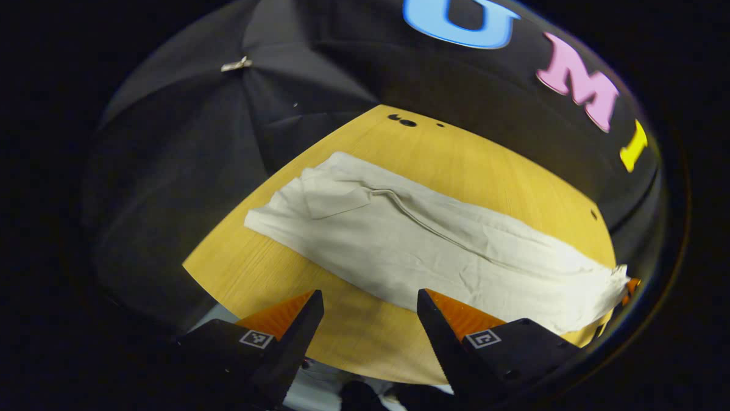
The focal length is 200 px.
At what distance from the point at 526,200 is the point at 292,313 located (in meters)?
0.50

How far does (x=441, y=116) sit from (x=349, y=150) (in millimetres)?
401

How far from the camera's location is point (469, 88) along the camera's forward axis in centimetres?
42.1

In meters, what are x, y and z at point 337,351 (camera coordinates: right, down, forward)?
(-0.029, 0.166, 0.142)

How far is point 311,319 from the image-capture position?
0.336 ft

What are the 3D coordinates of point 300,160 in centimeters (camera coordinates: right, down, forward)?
(-12.2, -9.7, 34.7)

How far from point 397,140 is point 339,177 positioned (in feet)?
0.72

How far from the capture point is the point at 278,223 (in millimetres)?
237

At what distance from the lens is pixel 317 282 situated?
0.20 m

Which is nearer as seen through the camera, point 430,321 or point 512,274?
point 430,321

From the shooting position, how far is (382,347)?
0.15 metres

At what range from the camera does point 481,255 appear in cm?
23.1

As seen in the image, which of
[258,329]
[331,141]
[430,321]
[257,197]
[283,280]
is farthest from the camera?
[331,141]

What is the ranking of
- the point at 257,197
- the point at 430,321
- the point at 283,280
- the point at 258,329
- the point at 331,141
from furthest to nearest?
the point at 331,141
the point at 257,197
the point at 283,280
the point at 430,321
the point at 258,329

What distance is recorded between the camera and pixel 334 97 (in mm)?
582

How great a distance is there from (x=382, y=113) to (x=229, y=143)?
1.598 ft

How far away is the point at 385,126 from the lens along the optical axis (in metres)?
0.49

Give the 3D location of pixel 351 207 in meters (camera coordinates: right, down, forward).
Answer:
(-0.018, 0.003, 0.268)

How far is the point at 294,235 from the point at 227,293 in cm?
12.4

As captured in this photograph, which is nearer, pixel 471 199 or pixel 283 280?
pixel 283 280

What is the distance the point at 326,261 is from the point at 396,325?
4.50 inches

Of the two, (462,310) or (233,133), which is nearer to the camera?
(462,310)

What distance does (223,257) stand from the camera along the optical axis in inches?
7.75
